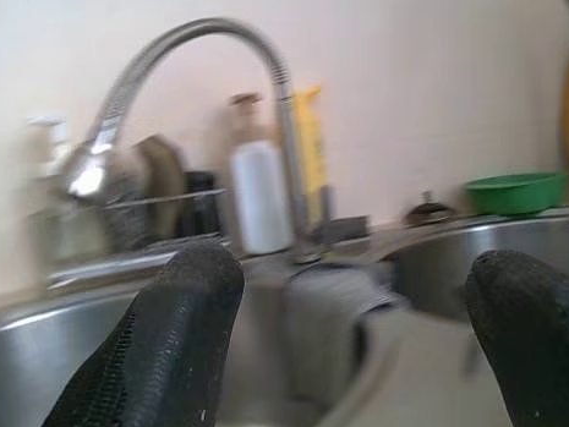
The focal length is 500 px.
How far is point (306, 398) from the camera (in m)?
0.461
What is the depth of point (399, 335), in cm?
32.6
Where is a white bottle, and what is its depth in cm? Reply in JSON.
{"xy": [256, 159], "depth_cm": 58.7}
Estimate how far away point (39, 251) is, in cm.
56.3
